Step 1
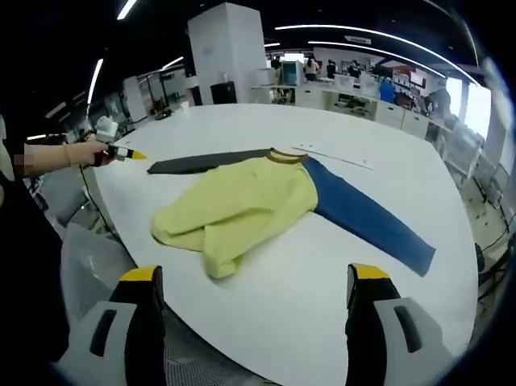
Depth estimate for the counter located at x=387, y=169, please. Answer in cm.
~42 centimeters
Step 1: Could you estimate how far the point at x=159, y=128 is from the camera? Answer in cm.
~111 centimeters
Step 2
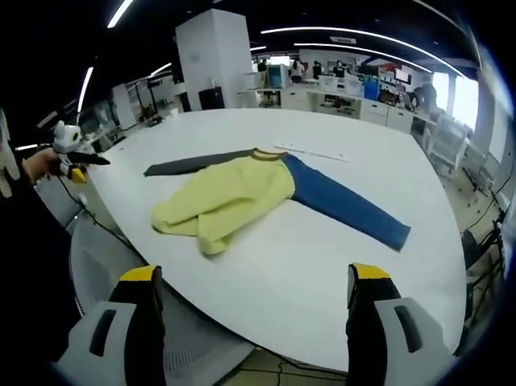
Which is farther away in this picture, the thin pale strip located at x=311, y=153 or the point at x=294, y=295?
the thin pale strip located at x=311, y=153
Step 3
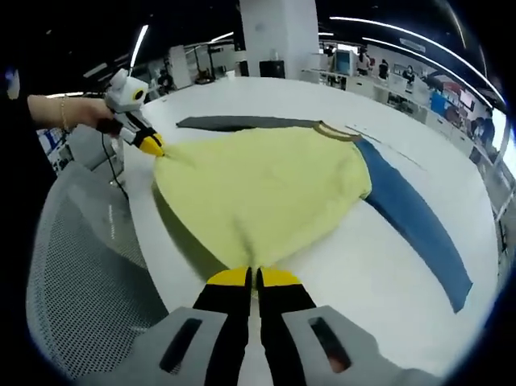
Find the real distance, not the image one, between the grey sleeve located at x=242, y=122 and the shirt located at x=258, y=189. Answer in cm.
~29 centimeters
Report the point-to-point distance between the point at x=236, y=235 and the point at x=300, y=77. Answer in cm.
~315 centimeters
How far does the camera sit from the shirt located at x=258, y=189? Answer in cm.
~25 centimeters
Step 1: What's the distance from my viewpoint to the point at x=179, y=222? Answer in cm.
~36 centimeters
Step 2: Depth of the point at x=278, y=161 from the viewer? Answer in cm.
~54 centimeters
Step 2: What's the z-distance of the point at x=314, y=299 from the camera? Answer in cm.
~23 centimeters
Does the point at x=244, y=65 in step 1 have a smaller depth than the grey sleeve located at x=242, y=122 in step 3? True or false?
false
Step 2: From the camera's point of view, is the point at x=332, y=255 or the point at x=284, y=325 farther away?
the point at x=332, y=255
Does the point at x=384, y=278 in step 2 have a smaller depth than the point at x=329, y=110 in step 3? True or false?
true
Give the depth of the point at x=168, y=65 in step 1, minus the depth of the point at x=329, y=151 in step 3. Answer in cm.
406 centimeters
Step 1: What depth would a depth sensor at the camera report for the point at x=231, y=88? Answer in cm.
~248 centimeters
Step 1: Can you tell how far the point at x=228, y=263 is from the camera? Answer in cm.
~26 centimeters
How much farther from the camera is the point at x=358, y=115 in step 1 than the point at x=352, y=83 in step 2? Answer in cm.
145 centimeters
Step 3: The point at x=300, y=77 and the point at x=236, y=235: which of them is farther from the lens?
the point at x=300, y=77
